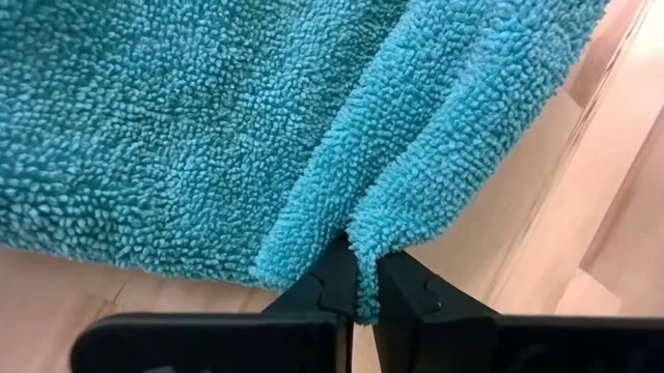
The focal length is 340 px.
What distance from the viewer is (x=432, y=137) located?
9.3 centimetres

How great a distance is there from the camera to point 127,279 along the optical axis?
0.100 meters

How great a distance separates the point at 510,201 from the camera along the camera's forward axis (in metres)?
0.119

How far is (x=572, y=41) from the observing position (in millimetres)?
91

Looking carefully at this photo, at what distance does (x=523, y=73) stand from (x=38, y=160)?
0.127m

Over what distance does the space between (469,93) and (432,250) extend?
0.053 meters

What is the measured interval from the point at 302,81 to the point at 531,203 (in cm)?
9.1

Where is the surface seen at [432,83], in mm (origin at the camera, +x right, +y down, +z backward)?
(28, -30, -95)

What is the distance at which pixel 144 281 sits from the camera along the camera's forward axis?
0.101m

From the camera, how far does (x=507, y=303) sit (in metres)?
0.126

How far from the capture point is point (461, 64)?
9.5cm

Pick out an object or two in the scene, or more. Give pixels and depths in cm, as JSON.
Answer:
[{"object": "teal towel", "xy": [365, 247], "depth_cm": 9.0}]

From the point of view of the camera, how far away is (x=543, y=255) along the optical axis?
0.125 meters

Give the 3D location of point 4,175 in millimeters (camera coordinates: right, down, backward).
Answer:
(-78, -3, -79)

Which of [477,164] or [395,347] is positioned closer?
[395,347]

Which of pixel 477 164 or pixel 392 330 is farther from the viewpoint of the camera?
pixel 477 164

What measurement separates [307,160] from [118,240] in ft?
0.186
